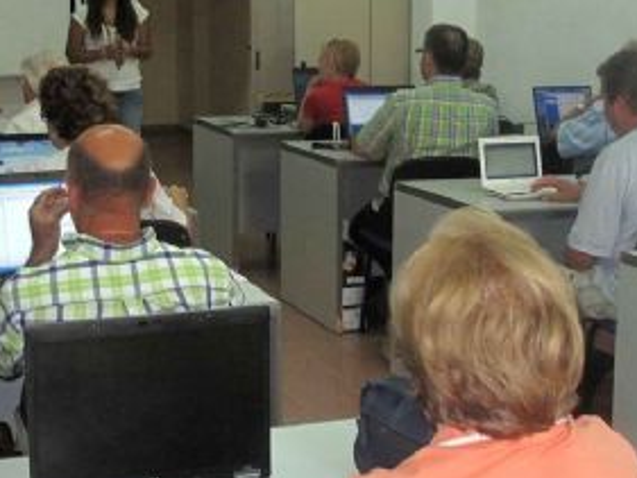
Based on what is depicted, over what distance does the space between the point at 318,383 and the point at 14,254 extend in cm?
199

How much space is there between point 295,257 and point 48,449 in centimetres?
482

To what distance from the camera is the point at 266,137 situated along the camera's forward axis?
7311mm

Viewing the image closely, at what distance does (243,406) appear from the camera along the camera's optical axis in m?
2.10

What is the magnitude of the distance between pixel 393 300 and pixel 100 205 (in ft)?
3.92

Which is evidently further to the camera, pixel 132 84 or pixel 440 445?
pixel 132 84

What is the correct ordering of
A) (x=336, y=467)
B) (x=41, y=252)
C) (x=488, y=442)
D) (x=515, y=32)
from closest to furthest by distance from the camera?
(x=488, y=442) → (x=336, y=467) → (x=41, y=252) → (x=515, y=32)

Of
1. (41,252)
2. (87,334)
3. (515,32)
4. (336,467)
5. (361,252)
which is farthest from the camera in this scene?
(515,32)

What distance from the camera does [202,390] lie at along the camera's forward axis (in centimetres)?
207

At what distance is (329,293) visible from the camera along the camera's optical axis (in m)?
6.42

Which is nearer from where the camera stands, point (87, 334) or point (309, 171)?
point (87, 334)

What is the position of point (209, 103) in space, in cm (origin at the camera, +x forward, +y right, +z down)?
(1387, -107, -133)

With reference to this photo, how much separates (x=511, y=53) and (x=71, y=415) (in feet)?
19.9

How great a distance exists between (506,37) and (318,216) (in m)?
1.95

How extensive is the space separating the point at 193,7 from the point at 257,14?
341cm

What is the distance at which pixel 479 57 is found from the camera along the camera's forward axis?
6724 millimetres

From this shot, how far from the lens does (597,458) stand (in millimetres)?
1565

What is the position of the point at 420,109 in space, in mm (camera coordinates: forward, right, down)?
(6045, 434, -550)

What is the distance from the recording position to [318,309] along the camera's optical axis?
654 cm

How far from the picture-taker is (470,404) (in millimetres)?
1569

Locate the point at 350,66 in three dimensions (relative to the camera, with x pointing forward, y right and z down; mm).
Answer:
(7192, 160, -872)

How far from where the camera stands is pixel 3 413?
13.0 feet

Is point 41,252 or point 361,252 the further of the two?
point 361,252
